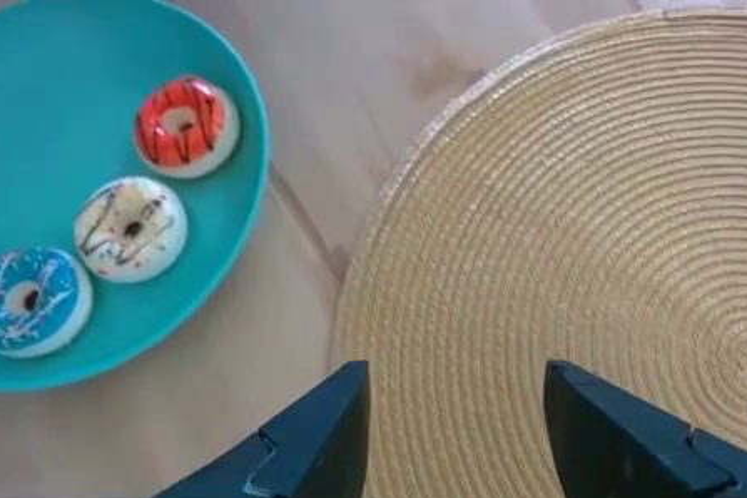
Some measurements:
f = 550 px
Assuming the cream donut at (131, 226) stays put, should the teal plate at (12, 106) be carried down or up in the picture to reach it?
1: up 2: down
2: down
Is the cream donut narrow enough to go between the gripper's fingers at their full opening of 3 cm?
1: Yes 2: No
2: No
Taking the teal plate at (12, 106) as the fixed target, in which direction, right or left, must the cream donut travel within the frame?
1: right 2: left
2: left
